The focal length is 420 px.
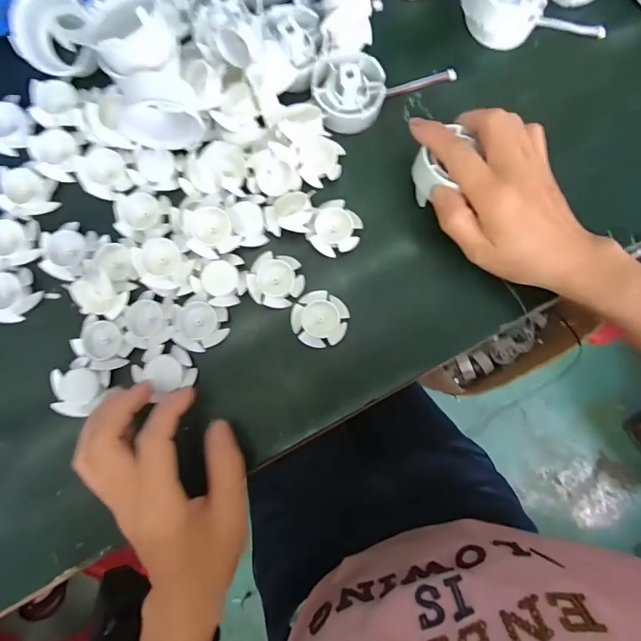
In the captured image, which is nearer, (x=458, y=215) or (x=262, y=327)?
(x=458, y=215)

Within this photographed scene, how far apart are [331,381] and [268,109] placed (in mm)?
204

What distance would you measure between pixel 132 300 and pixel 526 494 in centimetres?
110.6

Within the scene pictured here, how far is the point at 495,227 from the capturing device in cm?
28.2

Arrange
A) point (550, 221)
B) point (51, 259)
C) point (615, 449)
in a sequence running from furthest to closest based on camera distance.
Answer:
point (615, 449) > point (51, 259) > point (550, 221)

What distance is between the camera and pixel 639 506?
1.05 metres

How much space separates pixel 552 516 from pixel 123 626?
3.583 ft

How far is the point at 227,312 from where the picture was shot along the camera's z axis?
314mm

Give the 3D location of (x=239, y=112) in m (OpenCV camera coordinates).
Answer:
(-0.059, -0.150, 0.303)

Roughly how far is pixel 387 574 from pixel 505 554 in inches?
3.42

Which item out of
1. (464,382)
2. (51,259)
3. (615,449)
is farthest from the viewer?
(615,449)

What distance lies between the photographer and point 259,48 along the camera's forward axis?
0.941 ft

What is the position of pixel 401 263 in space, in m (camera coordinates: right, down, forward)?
(0.063, -0.045, 0.329)

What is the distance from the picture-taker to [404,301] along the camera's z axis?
1.082 feet

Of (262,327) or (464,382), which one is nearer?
(262,327)

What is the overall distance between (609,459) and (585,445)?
2.59 inches

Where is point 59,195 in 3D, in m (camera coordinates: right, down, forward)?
(-0.198, -0.094, 0.318)

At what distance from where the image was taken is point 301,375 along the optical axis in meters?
0.33

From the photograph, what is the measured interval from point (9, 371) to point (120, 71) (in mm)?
230

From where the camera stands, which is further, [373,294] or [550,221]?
[373,294]

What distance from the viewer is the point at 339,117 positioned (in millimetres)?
318

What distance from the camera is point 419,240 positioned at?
1.077ft

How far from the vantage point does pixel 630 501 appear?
3.453ft
